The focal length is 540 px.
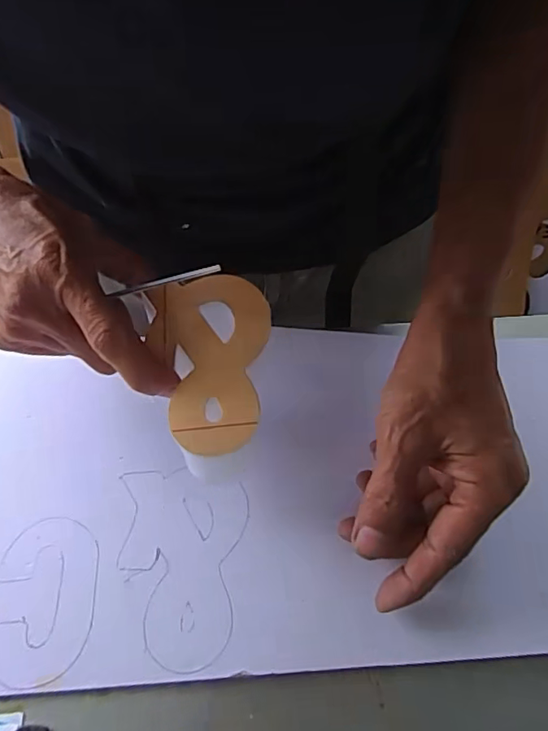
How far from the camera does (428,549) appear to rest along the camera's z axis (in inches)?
9.97

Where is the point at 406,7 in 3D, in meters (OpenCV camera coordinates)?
(0.070, -0.190, 0.294)

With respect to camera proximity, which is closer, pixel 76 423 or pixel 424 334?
pixel 424 334

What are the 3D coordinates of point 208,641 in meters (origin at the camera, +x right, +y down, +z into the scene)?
(-0.034, 0.143, 0.273)

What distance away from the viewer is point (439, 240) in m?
0.28

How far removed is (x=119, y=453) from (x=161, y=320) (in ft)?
0.32

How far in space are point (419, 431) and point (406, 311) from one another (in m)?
0.30

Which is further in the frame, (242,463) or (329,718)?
(242,463)

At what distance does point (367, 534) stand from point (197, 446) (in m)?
0.09

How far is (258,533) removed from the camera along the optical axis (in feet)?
1.01

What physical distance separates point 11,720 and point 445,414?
256mm

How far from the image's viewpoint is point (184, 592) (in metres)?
0.29

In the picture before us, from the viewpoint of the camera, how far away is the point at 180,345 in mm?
290

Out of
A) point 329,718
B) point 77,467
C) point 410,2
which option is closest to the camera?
point 329,718

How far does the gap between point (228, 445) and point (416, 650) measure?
0.14 meters

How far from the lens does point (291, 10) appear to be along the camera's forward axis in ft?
1.06

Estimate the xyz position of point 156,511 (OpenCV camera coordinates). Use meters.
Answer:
(-0.069, 0.087, 0.316)

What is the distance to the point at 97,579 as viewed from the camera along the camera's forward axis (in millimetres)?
294

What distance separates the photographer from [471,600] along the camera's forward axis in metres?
0.29

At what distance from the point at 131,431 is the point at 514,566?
24.9 centimetres

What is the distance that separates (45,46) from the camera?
320mm

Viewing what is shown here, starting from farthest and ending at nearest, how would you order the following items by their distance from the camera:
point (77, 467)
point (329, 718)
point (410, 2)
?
point (77, 467)
point (410, 2)
point (329, 718)

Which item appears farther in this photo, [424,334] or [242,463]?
[242,463]
